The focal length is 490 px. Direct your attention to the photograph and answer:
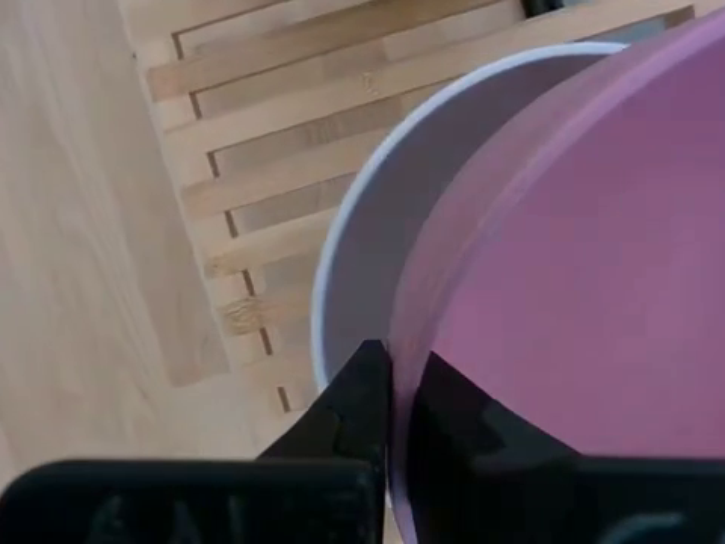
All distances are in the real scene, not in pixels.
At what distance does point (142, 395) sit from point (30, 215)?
165 mm

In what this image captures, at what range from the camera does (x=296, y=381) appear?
0.700 ft

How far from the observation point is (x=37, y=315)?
368mm

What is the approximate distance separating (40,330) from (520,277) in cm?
38.5

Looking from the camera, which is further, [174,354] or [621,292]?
[174,354]

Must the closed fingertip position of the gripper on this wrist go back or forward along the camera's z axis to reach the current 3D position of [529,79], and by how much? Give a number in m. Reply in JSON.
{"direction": "forward", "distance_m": 0.043}

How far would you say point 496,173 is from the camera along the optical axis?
8.2 centimetres

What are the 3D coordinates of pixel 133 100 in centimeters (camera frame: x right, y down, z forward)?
(-17.5, -13.1, 36.6)

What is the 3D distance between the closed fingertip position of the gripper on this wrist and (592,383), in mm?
64

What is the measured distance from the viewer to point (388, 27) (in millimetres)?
210

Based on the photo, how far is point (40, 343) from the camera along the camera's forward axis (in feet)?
1.208

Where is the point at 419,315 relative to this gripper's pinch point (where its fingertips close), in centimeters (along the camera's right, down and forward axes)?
(0.5, -1.3, -2.7)

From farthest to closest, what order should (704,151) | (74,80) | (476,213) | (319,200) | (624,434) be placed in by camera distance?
(74,80) > (319,200) > (624,434) > (704,151) > (476,213)

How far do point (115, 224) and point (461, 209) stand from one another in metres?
0.350

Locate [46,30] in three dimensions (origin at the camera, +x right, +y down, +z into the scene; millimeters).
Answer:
(-242, -185, 362)

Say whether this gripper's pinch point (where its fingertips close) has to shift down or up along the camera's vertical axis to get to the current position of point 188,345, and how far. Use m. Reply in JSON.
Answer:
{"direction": "down", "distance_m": 0.037}

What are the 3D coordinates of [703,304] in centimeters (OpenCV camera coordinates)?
(8.9, 0.9, 13.3)

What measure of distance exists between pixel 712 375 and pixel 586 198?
0.067 meters

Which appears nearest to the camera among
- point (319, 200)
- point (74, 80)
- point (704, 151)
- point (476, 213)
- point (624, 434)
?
point (476, 213)

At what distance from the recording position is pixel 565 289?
125mm

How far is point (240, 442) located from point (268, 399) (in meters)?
0.190

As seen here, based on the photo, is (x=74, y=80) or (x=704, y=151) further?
(x=74, y=80)

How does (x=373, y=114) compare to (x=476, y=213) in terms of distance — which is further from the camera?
(x=373, y=114)

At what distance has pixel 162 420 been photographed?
1.231 feet

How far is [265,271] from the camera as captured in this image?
0.211 metres

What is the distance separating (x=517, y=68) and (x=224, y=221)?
12.8 cm

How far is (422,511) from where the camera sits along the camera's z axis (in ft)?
0.256
